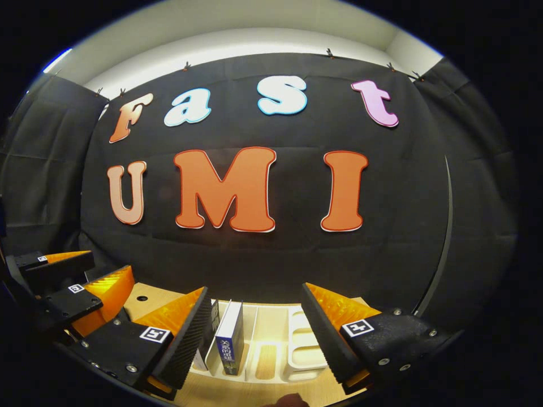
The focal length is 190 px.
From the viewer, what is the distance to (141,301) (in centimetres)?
53.9

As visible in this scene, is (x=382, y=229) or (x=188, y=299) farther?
(x=382, y=229)

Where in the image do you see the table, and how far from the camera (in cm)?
(152, 297), 59.7 cm

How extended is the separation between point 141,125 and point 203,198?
1.729ft

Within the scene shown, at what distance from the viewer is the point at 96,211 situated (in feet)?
2.132

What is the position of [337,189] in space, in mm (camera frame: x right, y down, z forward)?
(222, -53, 584)

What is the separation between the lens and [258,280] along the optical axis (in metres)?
0.649

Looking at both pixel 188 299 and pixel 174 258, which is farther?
pixel 174 258

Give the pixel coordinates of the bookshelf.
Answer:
(304, 353)

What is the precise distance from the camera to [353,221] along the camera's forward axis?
23.68 inches

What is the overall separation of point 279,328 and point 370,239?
1.564 ft

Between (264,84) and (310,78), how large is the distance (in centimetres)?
19.5

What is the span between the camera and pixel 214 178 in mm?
577

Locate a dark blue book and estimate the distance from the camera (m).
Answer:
[229,340], 0.236 m

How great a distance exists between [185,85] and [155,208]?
0.654 meters

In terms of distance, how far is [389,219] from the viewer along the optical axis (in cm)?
60.3

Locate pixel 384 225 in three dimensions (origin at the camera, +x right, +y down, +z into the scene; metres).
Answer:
(0.446, 0.090, 0.606)

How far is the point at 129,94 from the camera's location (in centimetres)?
59.4

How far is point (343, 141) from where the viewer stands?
571 mm

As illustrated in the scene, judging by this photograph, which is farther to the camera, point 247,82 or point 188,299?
point 247,82
